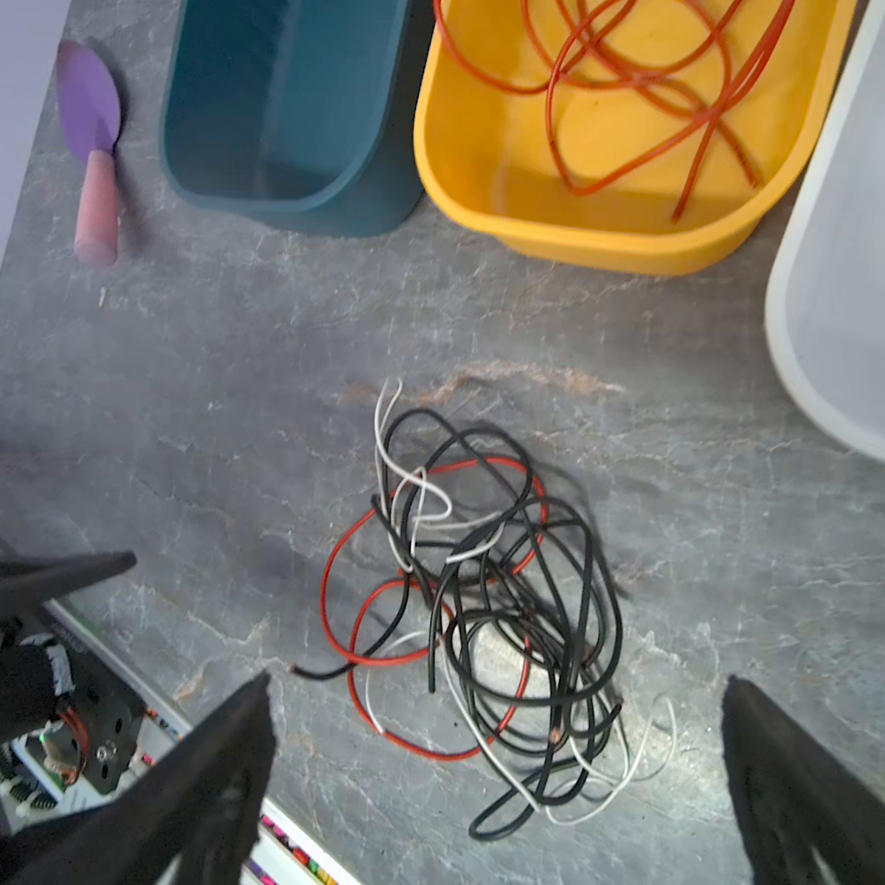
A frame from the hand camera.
> In the tool frame, what's the up-or-down component of the offset to the teal bin at (293, 78) from the tool axis?
134 mm up relative to the gripper axis.
> In the tool frame, what's the up-or-down component of the offset to the yellow bin at (495, 186) from the tool axis?
75 mm up relative to the gripper axis.
> left or right of the jaws: the teal bin at (293, 78)
Confirmed: left.
> If the end effector travels 130 mm straight along where it's pointed, does it stop short of the yellow bin at (495, 186)?
yes
